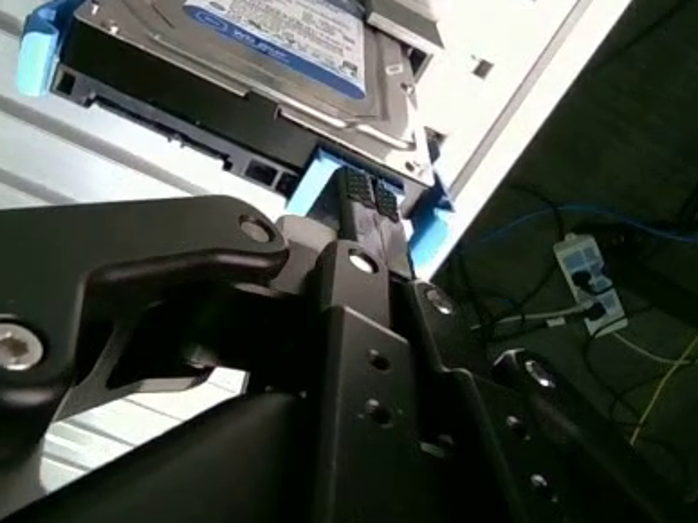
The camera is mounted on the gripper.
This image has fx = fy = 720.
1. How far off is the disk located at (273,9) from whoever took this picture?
23.7 centimeters
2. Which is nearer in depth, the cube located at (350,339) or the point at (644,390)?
Not in this picture
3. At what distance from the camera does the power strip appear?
136.9 centimeters
